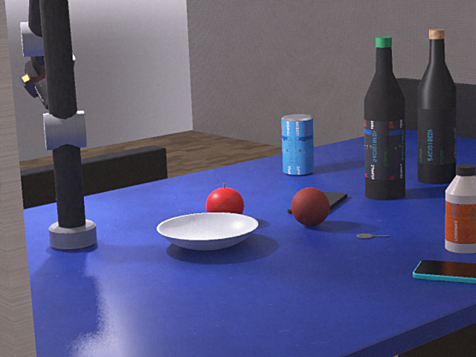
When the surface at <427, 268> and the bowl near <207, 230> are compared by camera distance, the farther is the bowl near <207, 230>.
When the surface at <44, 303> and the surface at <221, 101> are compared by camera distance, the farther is the surface at <221, 101>.
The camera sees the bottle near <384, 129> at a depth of 1.93 meters.
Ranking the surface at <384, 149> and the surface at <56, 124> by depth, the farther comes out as the surface at <384, 149>.
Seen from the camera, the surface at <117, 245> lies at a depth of 1.74 meters.
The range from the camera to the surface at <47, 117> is 1.69 meters.
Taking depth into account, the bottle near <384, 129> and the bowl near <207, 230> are 0.40 meters apart.
